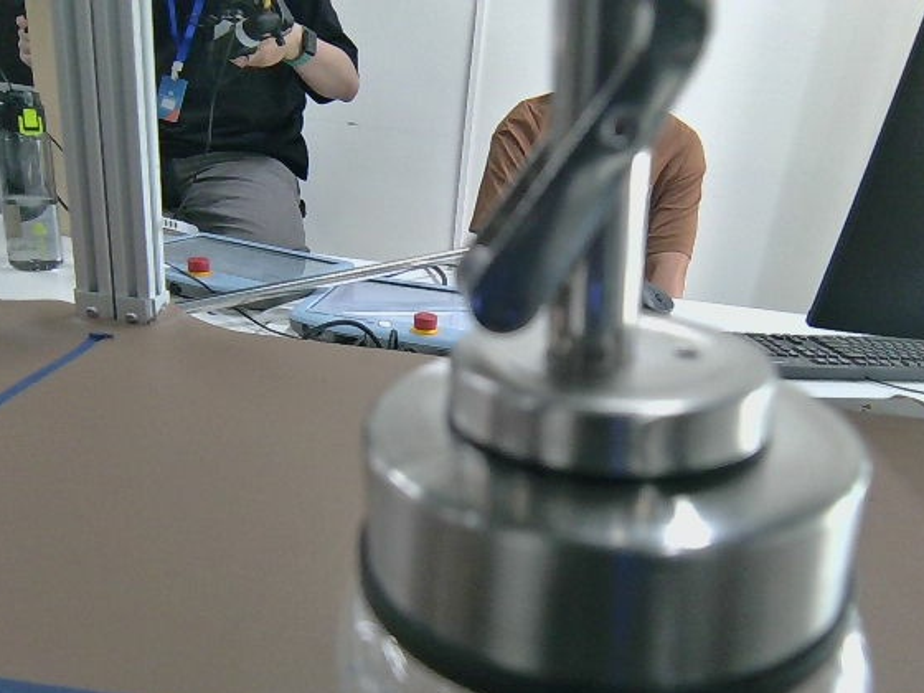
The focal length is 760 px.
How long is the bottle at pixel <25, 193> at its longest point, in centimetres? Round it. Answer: 24 cm
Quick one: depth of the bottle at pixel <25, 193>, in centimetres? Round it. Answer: 104 cm
